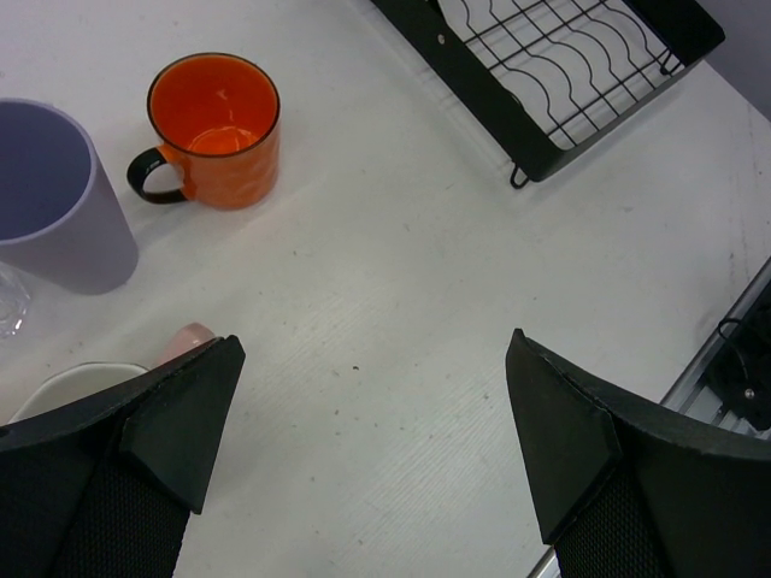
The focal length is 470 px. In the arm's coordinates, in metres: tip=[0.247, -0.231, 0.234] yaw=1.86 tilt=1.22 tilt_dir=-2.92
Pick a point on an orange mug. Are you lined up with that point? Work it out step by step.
Orange mug: at (212, 101)
Spot straight below the gripper: (324, 430)
Gap right in the image ≈ -0.103 m
Gap up in the image ≈ 0.239 m
Image right, in the arm's axes = (cos(yaw), sin(yaw)) = (cos(1.86), sin(1.86)) = (-0.285, 0.958)
Image up, in the arm's axes = (-sin(yaw), cos(yaw)) = (-0.958, -0.285)
Move = gap right × image right + gap up × image up = -0.103 × (-0.285, 0.958) + 0.239 × (-0.958, -0.285) = (-0.200, -0.167) m
Goal = tip + move = (0.247, -0.231) + (-0.200, -0.167) = (0.047, -0.398) m
Distance to move = √((-0.200)² + (-0.167)²) = 0.261 m
Lined up (within 0.02 m)? 0.261 ≥ 0.02, so no
